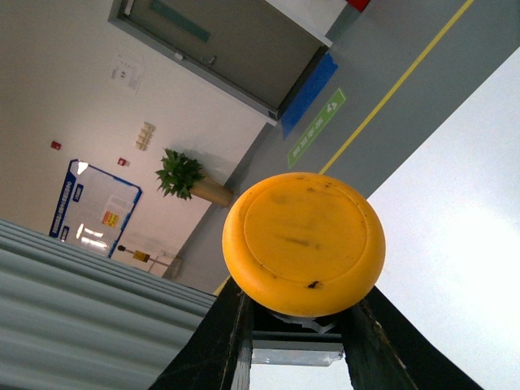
Question: Does the yellow button at pixel (304, 239) measure less than 2 cm from side to side?
Answer: no

